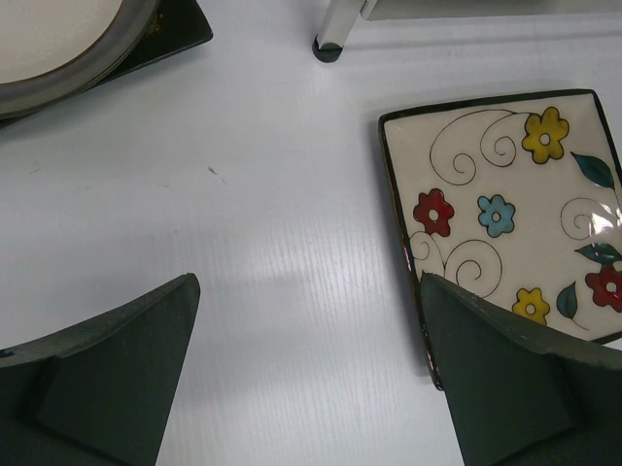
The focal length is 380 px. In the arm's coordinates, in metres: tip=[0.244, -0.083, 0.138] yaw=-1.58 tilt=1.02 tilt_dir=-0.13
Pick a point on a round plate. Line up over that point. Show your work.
Round plate: pixel (24, 96)
Where the gripper would land: (277, 283)
Error right in the image ≈ -0.151 m
Error up in the image ≈ 0.107 m
Image right, in the arm's axes = (cos(yaw), sin(yaw)) = (cos(-1.58), sin(-1.58)) = (-0.009, -1.000)
Image up, in the arm's axes = (-sin(yaw), cos(yaw)) = (1.000, -0.009)
Move = error right × image right + error up × image up = -0.151 × (-0.009, -1.000) + 0.107 × (1.000, -0.009) = (0.108, 0.150) m
New position = tip + move = (0.244, -0.083) + (0.108, 0.150) = (0.352, 0.067) m
Distance to move = √(0.108² + 0.150²) = 0.185 m
Already lined up (within 0.02 m)? 0.185 ≥ 0.02, so no
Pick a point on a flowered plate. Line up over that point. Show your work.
Flowered plate: pixel (506, 182)
Where the gripper would land: (277, 283)
Error right in the image ≈ 0.187 m
Error up in the image ≈ 0.082 m
Image right, in the arm's axes = (cos(yaw), sin(yaw)) = (cos(-1.58), sin(-1.58)) = (-0.009, -1.000)
Image up, in the arm's axes = (-sin(yaw), cos(yaw)) = (1.000, -0.009)
Move = error right × image right + error up × image up = 0.187 × (-0.009, -1.000) + 0.082 × (1.000, -0.009) = (0.080, -0.188) m
New position = tip + move = (0.244, -0.083) + (0.080, -0.188) = (0.324, -0.271) m
Distance to move = √(0.080² + (-0.188)²) = 0.204 m
Already lined up (within 0.02 m)? 0.204 ≥ 0.02, so no
